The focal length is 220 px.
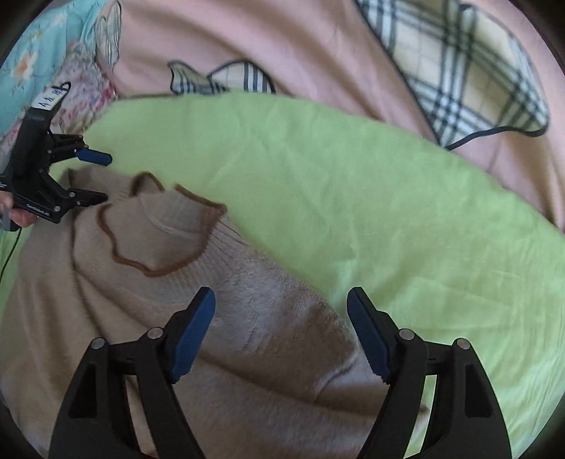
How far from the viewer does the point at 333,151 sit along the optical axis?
0.563 ft

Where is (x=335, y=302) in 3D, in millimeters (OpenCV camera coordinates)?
(34, 42, 128)

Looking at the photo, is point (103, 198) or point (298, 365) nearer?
point (298, 365)

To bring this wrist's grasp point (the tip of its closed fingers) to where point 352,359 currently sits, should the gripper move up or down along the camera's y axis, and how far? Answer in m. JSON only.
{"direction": "down", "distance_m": 0.032}

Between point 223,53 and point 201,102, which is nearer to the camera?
point 223,53

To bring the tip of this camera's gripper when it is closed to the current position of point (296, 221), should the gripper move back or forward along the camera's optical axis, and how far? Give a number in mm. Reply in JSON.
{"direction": "forward", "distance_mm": 26}

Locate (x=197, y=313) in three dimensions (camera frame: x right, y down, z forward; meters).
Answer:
(-0.036, 0.034, 0.085)

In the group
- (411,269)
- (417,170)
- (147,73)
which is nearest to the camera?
(411,269)

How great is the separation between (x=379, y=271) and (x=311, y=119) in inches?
5.82

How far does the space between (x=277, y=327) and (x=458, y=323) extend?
122 millimetres

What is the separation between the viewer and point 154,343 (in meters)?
0.065

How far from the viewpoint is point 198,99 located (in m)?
0.238

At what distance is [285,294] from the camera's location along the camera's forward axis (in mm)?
128

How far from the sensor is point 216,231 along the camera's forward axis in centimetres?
14.7

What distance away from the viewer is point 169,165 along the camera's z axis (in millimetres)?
194

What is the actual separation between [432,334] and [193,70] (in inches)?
15.10

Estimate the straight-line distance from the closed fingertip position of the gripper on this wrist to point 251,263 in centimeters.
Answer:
2.8

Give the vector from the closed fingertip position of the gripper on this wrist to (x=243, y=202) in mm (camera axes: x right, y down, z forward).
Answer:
(-30, -61, 36)

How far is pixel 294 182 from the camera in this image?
169 mm

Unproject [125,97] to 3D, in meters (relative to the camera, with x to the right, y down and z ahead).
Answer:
(-0.352, -0.308, 0.325)

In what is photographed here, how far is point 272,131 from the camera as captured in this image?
191 mm

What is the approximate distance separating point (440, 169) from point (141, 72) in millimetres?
477

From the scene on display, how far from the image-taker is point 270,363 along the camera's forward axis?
11.1cm

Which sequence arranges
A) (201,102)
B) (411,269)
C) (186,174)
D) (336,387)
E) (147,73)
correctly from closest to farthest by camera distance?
(336,387) → (411,269) → (186,174) → (201,102) → (147,73)

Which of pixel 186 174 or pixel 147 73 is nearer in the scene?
pixel 186 174

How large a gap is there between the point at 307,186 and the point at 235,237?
2.68 inches

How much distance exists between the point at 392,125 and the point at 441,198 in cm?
8.3
